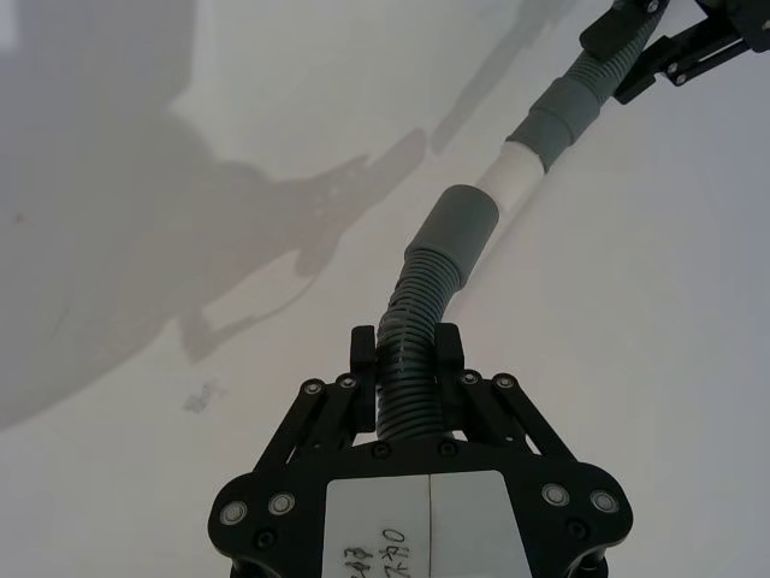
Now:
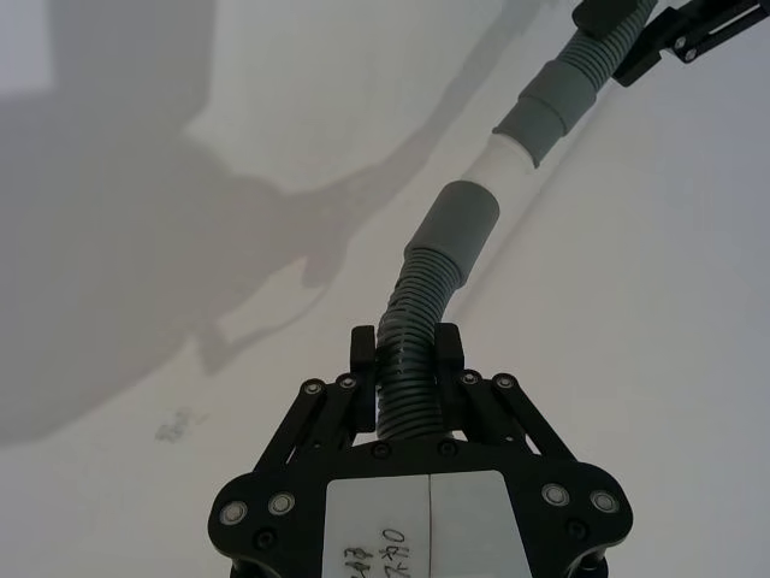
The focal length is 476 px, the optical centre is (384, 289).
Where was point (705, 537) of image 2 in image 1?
[681, 535]
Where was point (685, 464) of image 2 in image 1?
[665, 466]
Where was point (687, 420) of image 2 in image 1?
[669, 426]
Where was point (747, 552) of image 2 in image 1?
[719, 549]
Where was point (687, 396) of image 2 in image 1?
[670, 403]
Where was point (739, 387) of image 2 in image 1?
[718, 396]
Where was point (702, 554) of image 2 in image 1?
[677, 551]
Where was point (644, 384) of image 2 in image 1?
[630, 391]
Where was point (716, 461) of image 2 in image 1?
[694, 465]
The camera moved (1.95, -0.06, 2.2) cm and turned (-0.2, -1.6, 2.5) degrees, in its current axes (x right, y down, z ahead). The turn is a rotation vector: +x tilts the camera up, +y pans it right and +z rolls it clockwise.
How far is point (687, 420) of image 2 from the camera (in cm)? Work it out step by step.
Match in image 1: (669, 426)
Lens distortion: small
Corrected for the turn = (669, 426) rotated by (0.2, 1.6, -2.5) degrees = (693, 414)
Disparity in x = 693 - 687 = 6 px, too small to triangulate
Estimated depth ≈ 42.8 cm
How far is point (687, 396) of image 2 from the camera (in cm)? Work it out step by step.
Match in image 1: (670, 403)
Lens distortion: small
Corrected for the turn = (670, 403) rotated by (0.2, 1.6, -2.5) degrees = (693, 390)
Disparity in x = 693 - 687 = 6 px, too small to triangulate
Estimated depth ≈ 43.4 cm
